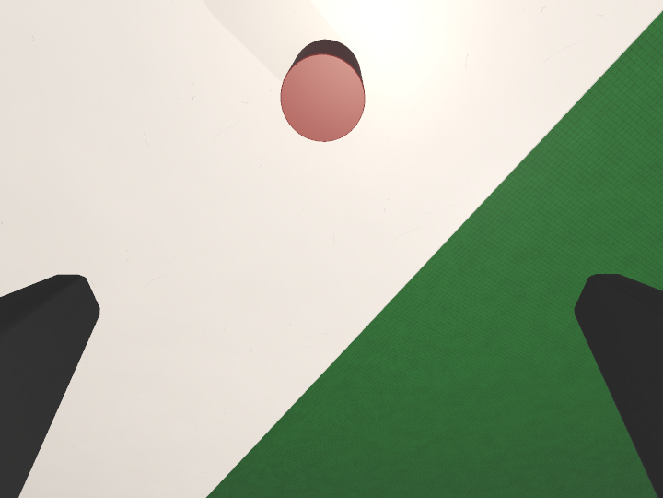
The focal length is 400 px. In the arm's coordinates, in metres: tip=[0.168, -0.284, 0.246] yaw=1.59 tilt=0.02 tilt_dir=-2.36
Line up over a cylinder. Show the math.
Cylinder: pixel (323, 91)
Spot straight below the gripper: (340, 97)
Offset right in the image ≈ -0.009 m
Offset up in the image ≈ 0.003 m
Image right, in the arm's axes = (cos(yaw), sin(yaw)) = (cos(1.59), sin(1.59)) = (-0.019, 1.000)
Image up, in the arm's axes = (-sin(yaw), cos(yaw)) = (-1.000, -0.019)
Move = offset right * image right + offset up * image up = -0.009 * (-0.019, 1.000) + 0.003 * (-1.000, -0.019) = (-0.003, -0.009) m
New position = tip + move = (0.168, -0.284) + (-0.003, -0.009) = (0.165, -0.293) m
Distance to move = sqrt((-0.003)^2 + (-0.009)^2) = 0.009 m
Lined up before the move (within 0.02 m)? 0.009 < 0.02, so yes
